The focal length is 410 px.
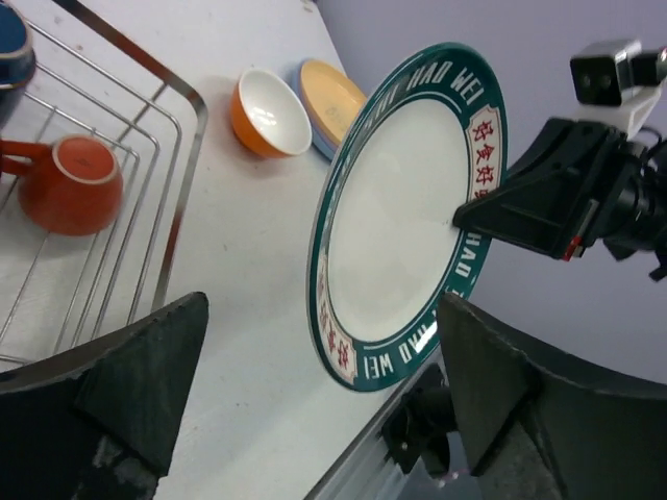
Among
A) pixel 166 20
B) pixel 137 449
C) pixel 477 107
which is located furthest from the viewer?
pixel 166 20

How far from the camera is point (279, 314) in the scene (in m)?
0.463

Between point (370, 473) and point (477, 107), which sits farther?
point (370, 473)

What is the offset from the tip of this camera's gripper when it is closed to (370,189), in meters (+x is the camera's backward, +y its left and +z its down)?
(-0.077, -0.025, -0.060)

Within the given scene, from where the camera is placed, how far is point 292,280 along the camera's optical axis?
0.496 m

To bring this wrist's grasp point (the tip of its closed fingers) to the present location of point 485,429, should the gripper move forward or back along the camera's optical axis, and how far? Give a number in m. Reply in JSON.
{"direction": "back", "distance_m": 0.046}

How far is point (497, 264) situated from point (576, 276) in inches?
5.37

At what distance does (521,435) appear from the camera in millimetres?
82

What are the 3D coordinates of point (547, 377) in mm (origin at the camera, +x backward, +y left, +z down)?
(-74, -38, 23)

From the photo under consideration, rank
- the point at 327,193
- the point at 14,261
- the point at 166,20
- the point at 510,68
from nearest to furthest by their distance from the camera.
1. the point at 327,193
2. the point at 14,261
3. the point at 166,20
4. the point at 510,68

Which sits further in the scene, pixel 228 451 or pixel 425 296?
pixel 228 451

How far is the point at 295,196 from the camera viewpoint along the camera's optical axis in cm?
55.5

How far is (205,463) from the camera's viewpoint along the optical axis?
13.45 inches

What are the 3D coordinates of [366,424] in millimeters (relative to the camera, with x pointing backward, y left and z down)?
(-517, -33, 219)

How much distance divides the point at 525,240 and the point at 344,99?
1.609 ft

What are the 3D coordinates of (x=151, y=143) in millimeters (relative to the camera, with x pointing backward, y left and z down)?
(-406, 189, -111)

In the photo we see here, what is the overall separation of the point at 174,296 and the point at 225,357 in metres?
0.076

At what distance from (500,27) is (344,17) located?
0.321m

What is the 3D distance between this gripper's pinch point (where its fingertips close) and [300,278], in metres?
0.364

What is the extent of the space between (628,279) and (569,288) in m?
0.091

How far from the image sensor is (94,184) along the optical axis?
264 millimetres

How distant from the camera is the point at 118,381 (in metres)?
0.088

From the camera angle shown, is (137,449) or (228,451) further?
(228,451)

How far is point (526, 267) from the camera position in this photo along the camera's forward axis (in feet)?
2.494

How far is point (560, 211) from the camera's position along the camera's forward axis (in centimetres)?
29.8

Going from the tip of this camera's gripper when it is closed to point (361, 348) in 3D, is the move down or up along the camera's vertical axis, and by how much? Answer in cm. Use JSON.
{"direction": "down", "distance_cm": 3.2}

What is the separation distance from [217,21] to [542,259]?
0.661 meters
